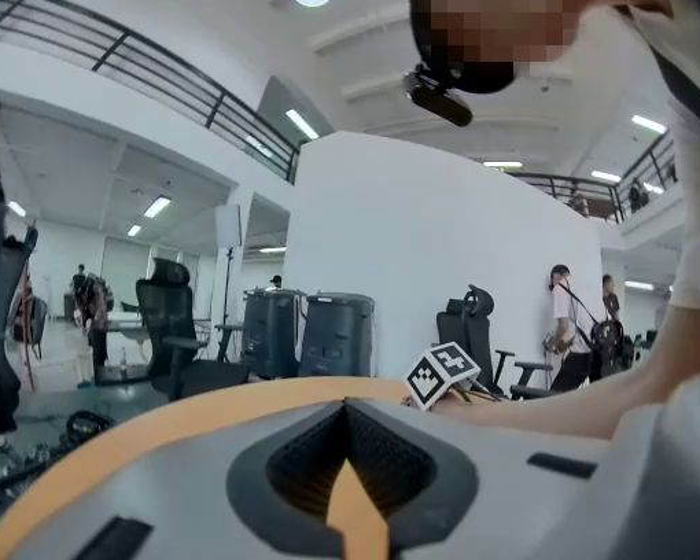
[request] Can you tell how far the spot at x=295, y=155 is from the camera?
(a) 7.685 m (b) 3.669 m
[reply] b
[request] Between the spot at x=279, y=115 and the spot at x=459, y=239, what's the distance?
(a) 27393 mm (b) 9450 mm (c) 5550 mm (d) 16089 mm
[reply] c
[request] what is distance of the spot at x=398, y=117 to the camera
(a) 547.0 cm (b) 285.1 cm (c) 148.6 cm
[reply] a
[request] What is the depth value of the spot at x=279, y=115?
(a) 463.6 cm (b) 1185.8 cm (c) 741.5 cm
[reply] a
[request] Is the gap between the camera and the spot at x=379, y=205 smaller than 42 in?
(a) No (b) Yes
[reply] a
